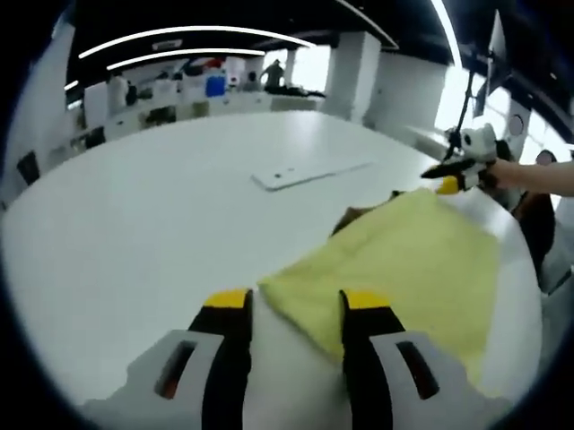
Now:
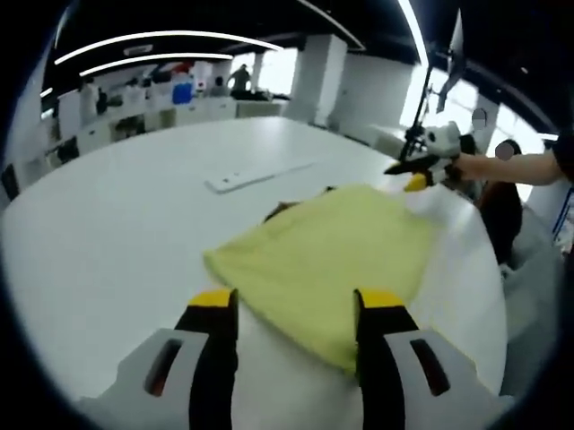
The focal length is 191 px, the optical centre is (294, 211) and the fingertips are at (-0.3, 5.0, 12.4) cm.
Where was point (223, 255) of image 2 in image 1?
[284, 283]
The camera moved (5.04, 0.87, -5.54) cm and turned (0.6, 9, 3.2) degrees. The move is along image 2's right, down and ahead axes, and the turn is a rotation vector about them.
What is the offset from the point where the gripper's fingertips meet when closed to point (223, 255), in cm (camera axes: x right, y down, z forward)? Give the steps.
Same point in image 1: (284, 283)
Lens distortion: too large to triangulate
Depth by eye ≈ 19.4 cm
Right of the camera ≈ -7.7 cm
Down from the camera ≈ 4.8 cm
Offset = (right, down, depth) - fingertips = (-7.7, 4.8, 19.4) - (-0.3, 5.0, 12.4) = (-7.4, -0.2, 7.0) cm
Would the fingertips close on that exact spot? no
